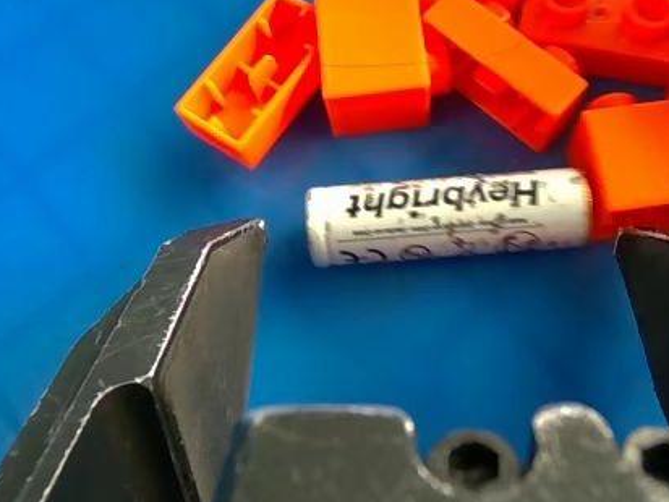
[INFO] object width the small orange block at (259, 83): 2 cm.
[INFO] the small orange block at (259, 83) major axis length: 3 cm.
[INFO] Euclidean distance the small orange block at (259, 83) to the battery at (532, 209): 6 cm.
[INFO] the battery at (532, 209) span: 5 cm.
